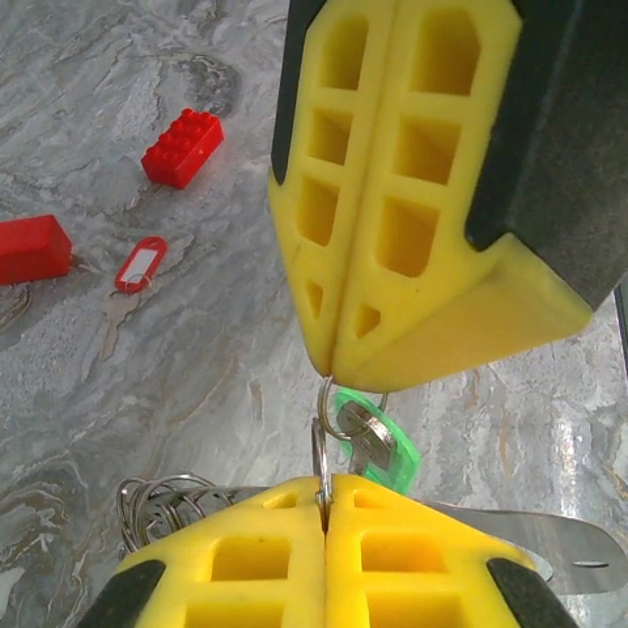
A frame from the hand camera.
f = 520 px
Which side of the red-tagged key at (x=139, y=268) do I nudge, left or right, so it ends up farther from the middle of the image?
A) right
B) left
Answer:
A
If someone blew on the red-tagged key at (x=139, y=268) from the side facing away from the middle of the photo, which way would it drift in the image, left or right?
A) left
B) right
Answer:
B
